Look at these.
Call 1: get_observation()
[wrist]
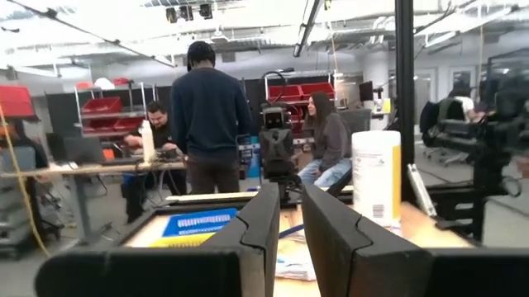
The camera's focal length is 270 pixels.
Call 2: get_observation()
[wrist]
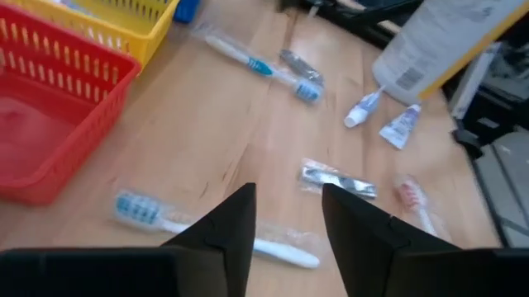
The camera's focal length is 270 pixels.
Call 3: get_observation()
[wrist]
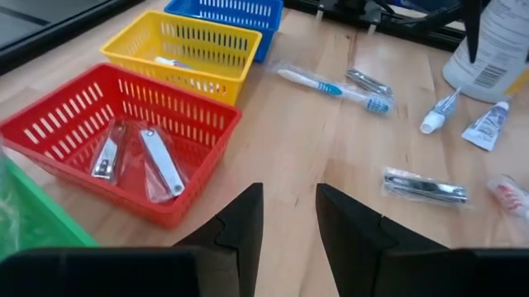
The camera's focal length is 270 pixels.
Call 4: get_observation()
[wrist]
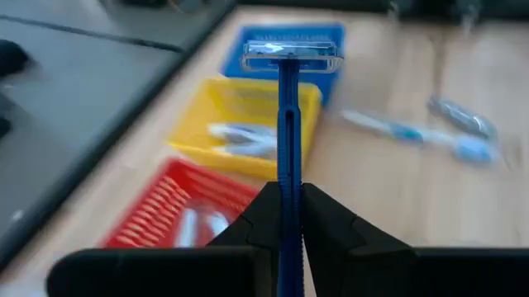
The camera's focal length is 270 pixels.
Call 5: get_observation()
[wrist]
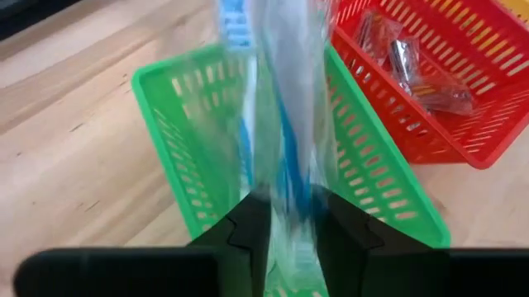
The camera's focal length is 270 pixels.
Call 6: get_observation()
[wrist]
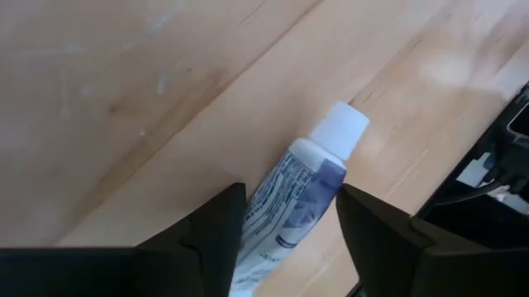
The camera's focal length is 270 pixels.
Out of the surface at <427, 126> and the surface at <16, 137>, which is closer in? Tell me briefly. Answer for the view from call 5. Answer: Should be the surface at <427, 126>.
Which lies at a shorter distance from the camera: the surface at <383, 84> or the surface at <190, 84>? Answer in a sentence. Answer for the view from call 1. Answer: The closer one is the surface at <190, 84>.
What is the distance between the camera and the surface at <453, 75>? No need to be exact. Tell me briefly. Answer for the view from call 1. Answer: Estimated at 4.4 m.
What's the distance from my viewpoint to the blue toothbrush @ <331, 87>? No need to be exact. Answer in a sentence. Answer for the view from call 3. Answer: I'd estimate 0.4 m.
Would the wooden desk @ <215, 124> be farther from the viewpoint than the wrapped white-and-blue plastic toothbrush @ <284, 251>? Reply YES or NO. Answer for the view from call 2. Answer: YES
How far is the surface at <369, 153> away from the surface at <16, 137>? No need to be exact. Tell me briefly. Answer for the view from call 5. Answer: ~0.2 m
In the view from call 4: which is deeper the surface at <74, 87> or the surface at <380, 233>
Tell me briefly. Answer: The surface at <74, 87>, by depth.
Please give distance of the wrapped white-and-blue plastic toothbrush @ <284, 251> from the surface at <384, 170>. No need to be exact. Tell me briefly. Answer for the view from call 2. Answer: Around 0.2 m.
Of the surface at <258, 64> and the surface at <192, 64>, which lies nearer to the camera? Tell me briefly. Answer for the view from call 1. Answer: the surface at <192, 64>
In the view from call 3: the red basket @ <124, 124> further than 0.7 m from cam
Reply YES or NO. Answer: NO
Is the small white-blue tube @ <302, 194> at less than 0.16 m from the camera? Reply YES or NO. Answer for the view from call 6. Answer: YES
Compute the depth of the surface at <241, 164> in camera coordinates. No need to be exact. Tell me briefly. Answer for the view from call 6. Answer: Around 0.1 m.
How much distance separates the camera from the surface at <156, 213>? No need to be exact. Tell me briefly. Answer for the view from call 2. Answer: Looks like 0.2 m.
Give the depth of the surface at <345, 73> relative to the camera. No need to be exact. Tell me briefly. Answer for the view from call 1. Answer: Looks like 4.6 m.
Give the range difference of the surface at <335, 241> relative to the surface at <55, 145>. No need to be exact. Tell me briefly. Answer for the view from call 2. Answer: Approximately -0.1 m.
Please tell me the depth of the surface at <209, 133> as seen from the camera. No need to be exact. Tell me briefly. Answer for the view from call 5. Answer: 0.2 m.
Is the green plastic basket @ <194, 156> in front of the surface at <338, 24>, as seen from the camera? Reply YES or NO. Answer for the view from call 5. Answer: YES
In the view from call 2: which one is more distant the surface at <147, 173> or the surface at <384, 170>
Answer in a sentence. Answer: The farther one is the surface at <384, 170>.
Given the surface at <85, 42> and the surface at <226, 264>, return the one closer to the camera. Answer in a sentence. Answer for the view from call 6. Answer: I'd say the surface at <85, 42>.
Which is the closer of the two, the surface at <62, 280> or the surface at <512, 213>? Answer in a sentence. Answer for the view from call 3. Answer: I'd say the surface at <62, 280>.
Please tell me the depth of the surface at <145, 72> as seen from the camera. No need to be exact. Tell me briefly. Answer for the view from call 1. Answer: Maybe 4.7 m.
